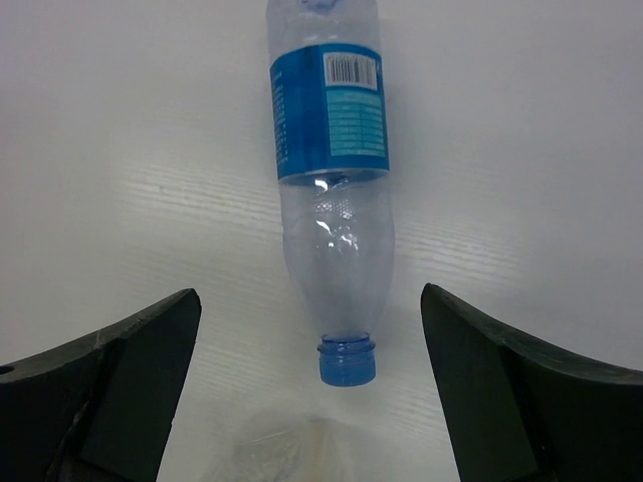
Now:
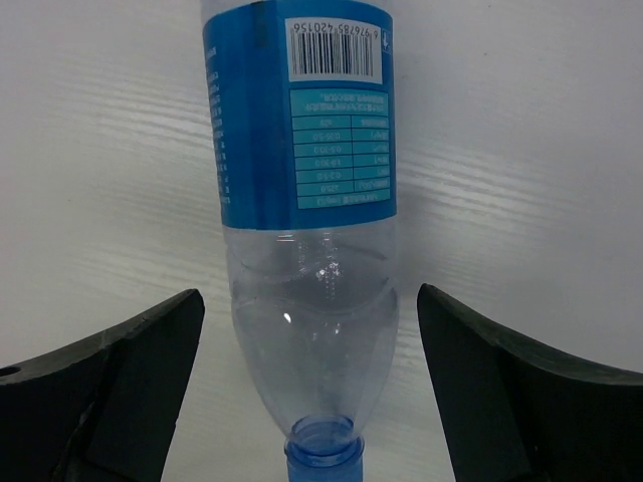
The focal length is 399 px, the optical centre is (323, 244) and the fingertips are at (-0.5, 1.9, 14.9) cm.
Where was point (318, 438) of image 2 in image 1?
[340, 335]
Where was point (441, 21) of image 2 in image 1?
[412, 65]
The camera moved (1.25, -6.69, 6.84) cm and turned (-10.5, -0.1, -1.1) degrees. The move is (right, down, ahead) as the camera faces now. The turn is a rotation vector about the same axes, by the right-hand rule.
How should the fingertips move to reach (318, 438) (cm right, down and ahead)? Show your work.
In image 1: (340, 335)
Lens distortion: small
Without the rotation = (340, 335) rotated by (10.5, 0.1, 1.1) degrees = (339, 261)
Disparity in y = 261 - 438 = -177 px
Pixels from centre = 261 - 244 = 17 px
Depth = (focal length * move down - pixels from centre * move ahead) / disparity = (399 * (-6.69) - 17 * 6.84) / (-177) = (-2669.31 - 116.28) / (-177) = -2785.59 / (-177) = 15.7 cm
Right of the camera = (x - centre x) * depth / focal length = (318 - 323) * 15.7 / 399 = -0.2 cm
Down from the camera = (y - centre y) * depth / focal length = (438 - 244) * 15.7 / 399 = 7.6 cm
Offset = (right, down, depth) - fingertips = (-0.2, 7.6, 15.7) - (-0.5, 1.9, 14.9) = (0.3, 5.7, 0.8) cm
Would closing now pinch that exact spot? no
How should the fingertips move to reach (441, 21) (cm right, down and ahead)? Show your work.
In image 1: (412, 65)
Lens distortion: small
Without the rotation = (412, 65) rotated by (10.5, 0.1, 1.1) degrees = (427, -30)
Disparity in y = -30 - 21 = -51 px
Pixels from centre = -30 - 244 = -274 px
Depth = (focal length * move down - pixels from centre * move ahead) / disparity = (399 * (-6.69) - (-274) * 6.84) / (-51) = (-2669.31 - (-1874.16)) / (-51) = -795.15 / (-51) = 15.6 cm
Right of the camera = (x - centre x) * depth / focal length = (441 - 323) * 15.6 / 399 = 4.6 cm
Down from the camera = (y - centre y) * depth / focal length = (21 - 244) * 15.6 / 399 = -8.7 cm
Offset = (right, down, depth) - fingertips = (4.6, -8.7, 15.6) - (-0.5, 1.9, 14.9) = (5.1, -10.6, 0.7) cm
Would closing now pinch that exact spot? no
